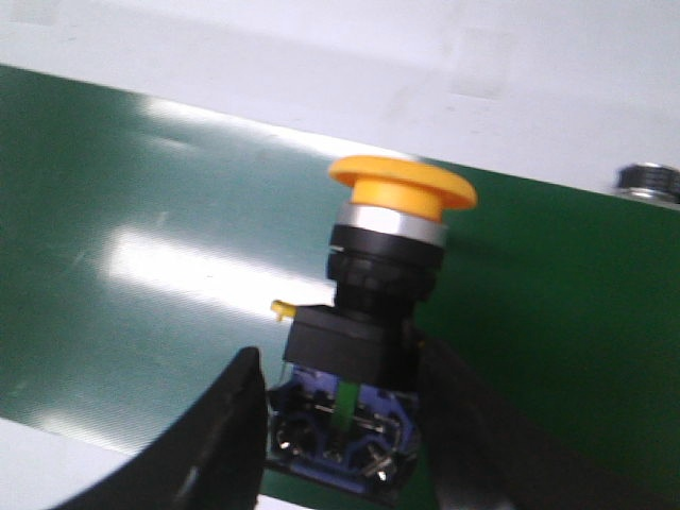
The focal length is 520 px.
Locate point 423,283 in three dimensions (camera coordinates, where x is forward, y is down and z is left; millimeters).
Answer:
(116, 9, -19)

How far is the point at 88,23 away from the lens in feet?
1.057

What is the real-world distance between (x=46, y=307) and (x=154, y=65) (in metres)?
0.160

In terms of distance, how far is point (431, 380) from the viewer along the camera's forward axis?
0.325 ft

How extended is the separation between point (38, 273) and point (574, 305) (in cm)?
22.7

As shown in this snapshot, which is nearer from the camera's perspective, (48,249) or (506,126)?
(48,249)

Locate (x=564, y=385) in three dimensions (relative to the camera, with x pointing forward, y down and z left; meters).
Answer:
(0.207, 0.056, -0.090)

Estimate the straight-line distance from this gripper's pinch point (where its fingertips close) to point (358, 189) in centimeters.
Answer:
4.5

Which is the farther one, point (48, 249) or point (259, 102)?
point (259, 102)

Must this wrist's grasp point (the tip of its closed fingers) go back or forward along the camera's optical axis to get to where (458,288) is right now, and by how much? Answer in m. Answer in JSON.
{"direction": "forward", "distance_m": 0.099}

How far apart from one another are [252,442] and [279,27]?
27.6 cm

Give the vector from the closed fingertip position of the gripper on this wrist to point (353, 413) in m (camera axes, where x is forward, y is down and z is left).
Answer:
(-0.007, 0.004, 0.000)

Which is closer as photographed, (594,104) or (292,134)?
(292,134)

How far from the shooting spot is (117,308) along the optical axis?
0.227 metres

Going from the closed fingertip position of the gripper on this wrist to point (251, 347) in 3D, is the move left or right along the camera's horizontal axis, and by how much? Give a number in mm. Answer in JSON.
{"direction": "left", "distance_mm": 22}

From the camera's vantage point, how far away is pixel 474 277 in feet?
0.709

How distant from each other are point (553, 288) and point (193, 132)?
0.549 ft

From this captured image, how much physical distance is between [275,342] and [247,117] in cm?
14.7

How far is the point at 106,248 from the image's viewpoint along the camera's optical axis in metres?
0.231

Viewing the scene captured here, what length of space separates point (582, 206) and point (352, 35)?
0.559 feet

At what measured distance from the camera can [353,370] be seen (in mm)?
108

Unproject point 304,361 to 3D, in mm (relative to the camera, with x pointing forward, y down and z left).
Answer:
(112, 25, 7)

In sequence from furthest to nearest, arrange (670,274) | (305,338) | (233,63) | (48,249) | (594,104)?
1. (233,63)
2. (594,104)
3. (48,249)
4. (670,274)
5. (305,338)

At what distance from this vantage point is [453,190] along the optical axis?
11.7cm

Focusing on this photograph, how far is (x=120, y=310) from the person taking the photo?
227mm

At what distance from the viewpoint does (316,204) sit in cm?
22.6

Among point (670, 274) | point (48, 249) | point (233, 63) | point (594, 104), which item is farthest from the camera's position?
point (233, 63)
